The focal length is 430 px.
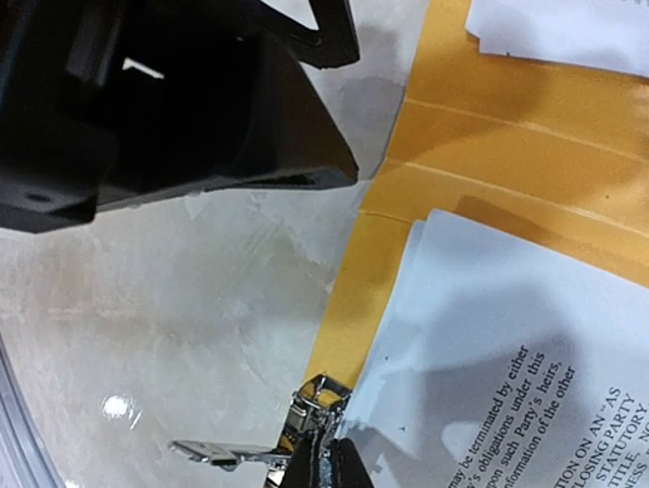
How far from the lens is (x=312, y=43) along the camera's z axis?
126mm

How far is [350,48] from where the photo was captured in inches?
4.92

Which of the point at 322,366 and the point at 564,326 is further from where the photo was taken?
the point at 322,366

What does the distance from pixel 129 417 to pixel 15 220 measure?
155 millimetres

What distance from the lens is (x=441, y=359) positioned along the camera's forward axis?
0.106 metres

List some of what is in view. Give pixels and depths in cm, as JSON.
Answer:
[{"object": "clip", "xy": [311, 418], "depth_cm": 12.3}]

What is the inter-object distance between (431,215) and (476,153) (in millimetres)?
26

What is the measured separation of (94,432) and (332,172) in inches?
7.52

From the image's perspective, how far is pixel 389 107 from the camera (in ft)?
0.444

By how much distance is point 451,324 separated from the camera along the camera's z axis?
10.6 centimetres

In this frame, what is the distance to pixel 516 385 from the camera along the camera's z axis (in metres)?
0.095

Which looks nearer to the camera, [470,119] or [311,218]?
[470,119]

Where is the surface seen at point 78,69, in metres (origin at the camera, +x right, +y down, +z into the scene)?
(-0.024, -0.017, 0.034)

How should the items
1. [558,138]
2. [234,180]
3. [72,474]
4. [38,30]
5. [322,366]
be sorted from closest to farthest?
[38,30], [234,180], [558,138], [322,366], [72,474]

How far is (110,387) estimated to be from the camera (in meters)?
0.184

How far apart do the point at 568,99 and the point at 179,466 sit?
0.642 feet

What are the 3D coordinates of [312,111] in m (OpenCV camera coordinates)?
(-0.002, -0.023, 0.071)

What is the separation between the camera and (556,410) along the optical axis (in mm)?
88
